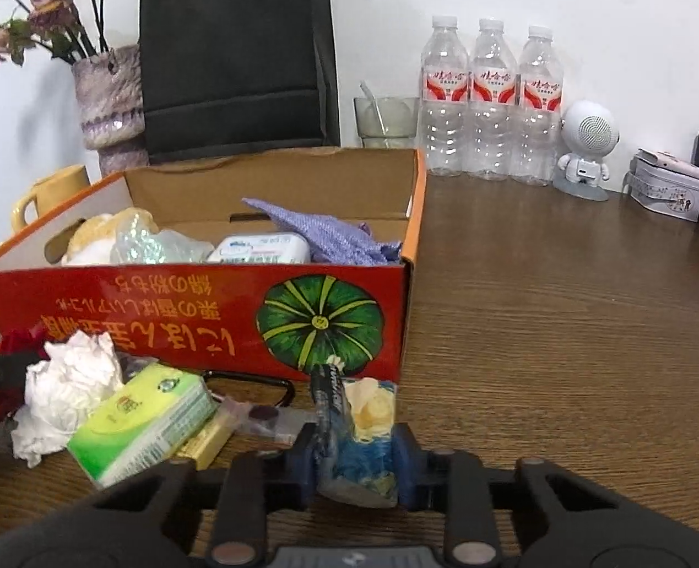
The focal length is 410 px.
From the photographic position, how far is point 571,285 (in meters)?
0.284

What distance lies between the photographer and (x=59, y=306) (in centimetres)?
21.0

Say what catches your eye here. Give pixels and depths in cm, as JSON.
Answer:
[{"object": "white robot speaker", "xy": [589, 154], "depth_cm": 46.4}, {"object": "purple cloth", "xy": [333, 237], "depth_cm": 28.1}, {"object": "green tissue pack", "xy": [146, 424], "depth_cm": 14.7}, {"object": "red cardboard box", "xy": [146, 314], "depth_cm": 19.9}, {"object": "wipes pack", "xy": [261, 250], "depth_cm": 24.2}, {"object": "blue painted packet", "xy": [361, 452], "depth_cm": 11.5}]

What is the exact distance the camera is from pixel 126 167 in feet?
1.792

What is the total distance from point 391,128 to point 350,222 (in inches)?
7.58

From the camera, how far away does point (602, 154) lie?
457mm

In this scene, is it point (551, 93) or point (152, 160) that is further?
point (152, 160)

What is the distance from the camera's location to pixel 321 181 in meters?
0.382

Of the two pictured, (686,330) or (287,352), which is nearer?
(287,352)

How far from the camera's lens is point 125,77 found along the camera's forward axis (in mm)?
478

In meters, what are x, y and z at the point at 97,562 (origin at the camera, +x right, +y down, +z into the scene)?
(-0.039, 0.040, 0.042)

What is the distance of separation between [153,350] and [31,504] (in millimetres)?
114

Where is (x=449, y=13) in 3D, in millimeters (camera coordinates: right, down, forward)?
(133, -378, 463)

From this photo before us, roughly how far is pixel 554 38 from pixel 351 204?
1.302ft

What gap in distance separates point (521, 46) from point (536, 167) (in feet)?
0.586

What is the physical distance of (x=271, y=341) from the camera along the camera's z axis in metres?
0.193

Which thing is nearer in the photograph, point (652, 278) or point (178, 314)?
point (178, 314)

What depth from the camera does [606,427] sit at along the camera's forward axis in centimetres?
16.6
